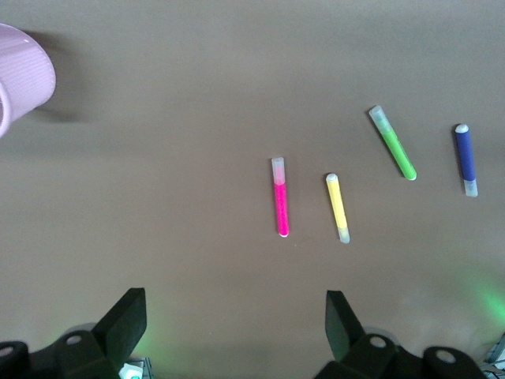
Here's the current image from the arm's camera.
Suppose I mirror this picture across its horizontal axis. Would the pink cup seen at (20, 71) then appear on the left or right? left
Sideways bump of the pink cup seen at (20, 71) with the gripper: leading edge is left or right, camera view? left
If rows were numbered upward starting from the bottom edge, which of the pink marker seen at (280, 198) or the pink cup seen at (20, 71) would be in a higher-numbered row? the pink cup
